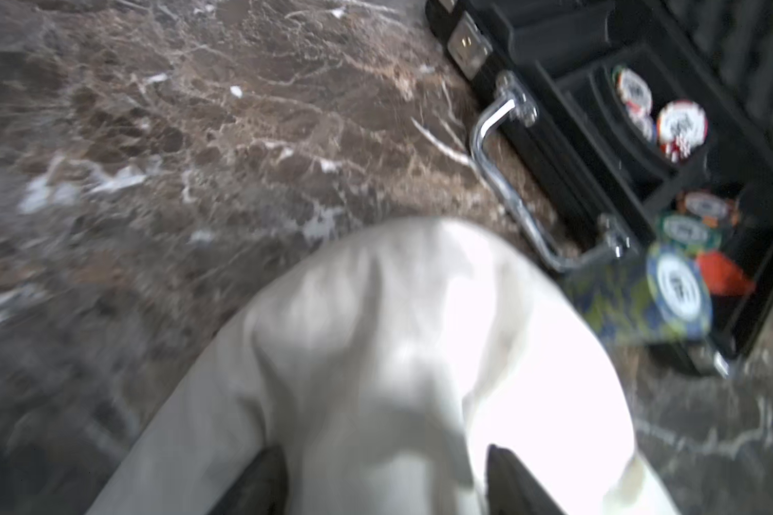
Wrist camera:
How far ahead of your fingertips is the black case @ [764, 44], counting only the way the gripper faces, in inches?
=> 10.1 inches
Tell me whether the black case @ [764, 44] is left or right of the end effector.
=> Right
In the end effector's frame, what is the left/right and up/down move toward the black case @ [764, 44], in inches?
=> Right: 12.0 inches, up: 4.4 inches
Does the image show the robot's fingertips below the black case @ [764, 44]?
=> Yes
